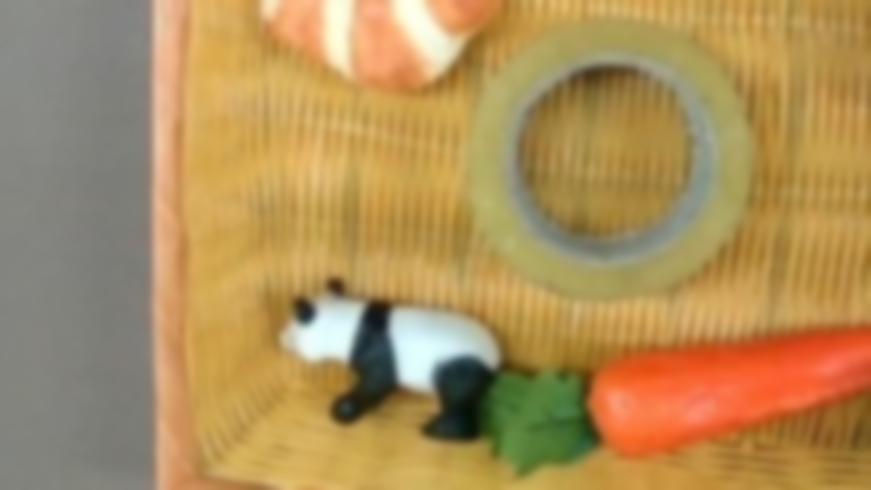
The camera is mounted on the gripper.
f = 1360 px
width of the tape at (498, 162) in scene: 11cm
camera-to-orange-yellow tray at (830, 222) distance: 58cm
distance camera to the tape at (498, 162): 53cm
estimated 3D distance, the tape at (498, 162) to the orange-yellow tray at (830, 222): 15cm
